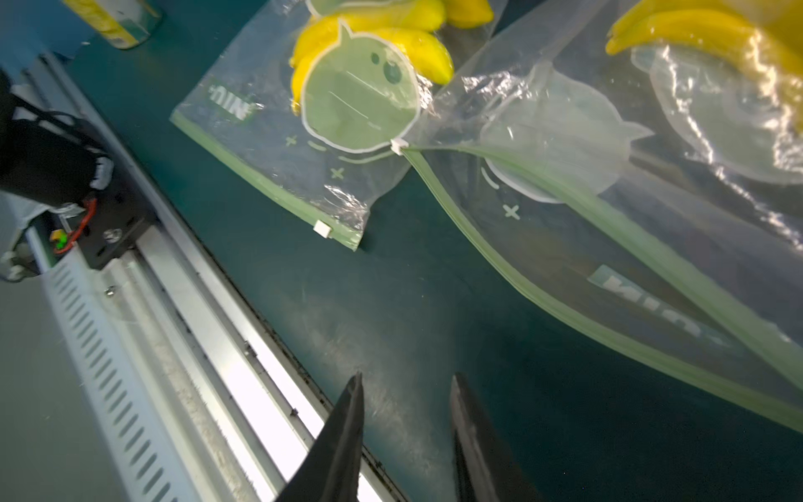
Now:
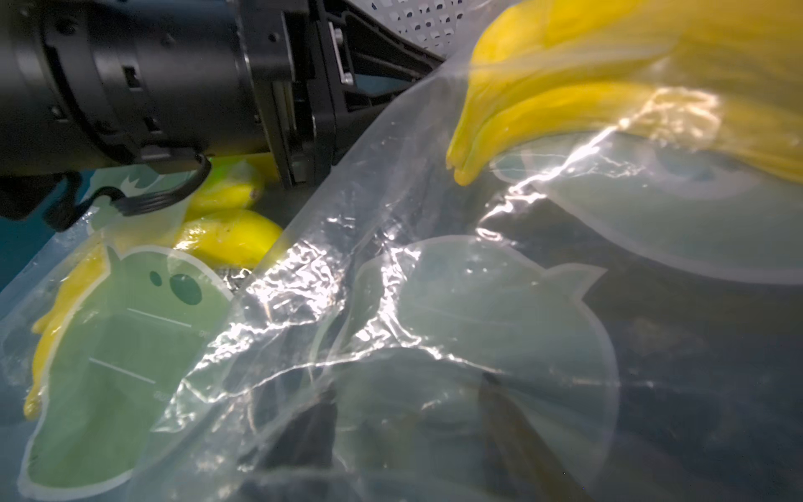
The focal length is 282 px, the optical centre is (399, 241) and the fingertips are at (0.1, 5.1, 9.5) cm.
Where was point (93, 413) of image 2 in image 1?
[341, 119]
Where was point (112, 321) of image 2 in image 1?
[337, 74]
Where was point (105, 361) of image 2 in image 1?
[338, 96]
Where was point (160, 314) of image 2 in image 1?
[368, 82]
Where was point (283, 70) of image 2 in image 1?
out of view
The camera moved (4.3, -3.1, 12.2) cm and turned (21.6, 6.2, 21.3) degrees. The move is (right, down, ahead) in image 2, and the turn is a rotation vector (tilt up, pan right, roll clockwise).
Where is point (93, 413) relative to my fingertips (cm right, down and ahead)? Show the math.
Match in image 1: (341, 119)
Lens distortion: small
With the camera's turn undone = (341, 119) rotated by (-21.6, -6.2, -21.3) degrees = (294, 261)
Parallax in x = 294 − 93 = 201 px
Pixels from centre = 294 − 399 = -105 px
Depth = (focal length × move right − pixels from centre × move ahead) / parallax = (282 × 4.3 − (-105) × 12.2) / 201 = (1212.6 − (-1281)) / 201 = 2493.6 / 201 = 12.4 cm
Right of the camera ≈ -13.5 cm
Down from the camera ≈ 7.1 cm
Offset = (right, down, depth) − fingertips = (-13.5, 7.1, 12.4) − (0.1, 5.1, 9.5) = (-13.6, 2.0, 2.9) cm
Would the fingertips close on that exact spot? no
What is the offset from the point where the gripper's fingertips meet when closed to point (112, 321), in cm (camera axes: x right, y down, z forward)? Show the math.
Match in image 1: (337, 74)
Lens distortion: small
With the camera's turn undone = (337, 74) rotated by (-21.6, -6.2, -21.3) degrees = (280, 226)
Parallax in x = 280 − 112 = 168 px
Pixels from centre = 280 − 399 = -119 px
Depth = (focal length × move right − pixels from centre × move ahead) / parallax = (282 × 4.3 − (-119) × 12.2) / 168 = (1212.6 − (-1451.8)) / 168 = 2664.4 / 168 = 15.9 cm
Right of the camera ≈ -16.3 cm
Down from the camera ≈ 4.2 cm
Offset = (right, down, depth) − fingertips = (-16.3, 4.2, 15.9) − (0.1, 5.1, 9.5) = (-16.4, -0.9, 6.4) cm
Would the fingertips close on that exact spot? no
